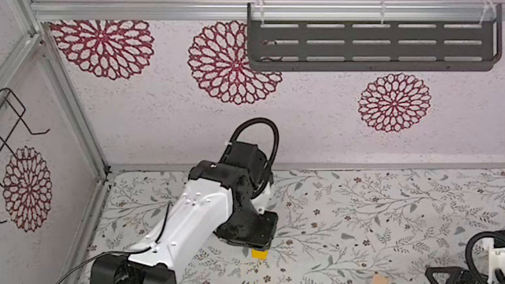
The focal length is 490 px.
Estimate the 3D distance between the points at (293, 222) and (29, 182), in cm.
55.2
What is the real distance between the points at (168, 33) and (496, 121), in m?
0.780
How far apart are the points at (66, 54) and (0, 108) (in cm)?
25.4
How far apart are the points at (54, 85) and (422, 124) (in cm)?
84.3
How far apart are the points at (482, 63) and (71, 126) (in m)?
0.917
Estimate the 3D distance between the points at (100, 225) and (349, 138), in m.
0.637
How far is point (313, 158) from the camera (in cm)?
127.7
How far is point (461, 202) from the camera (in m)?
1.173
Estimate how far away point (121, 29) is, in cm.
99.5
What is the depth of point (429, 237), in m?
1.106
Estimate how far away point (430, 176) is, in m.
1.232
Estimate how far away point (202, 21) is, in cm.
98.8
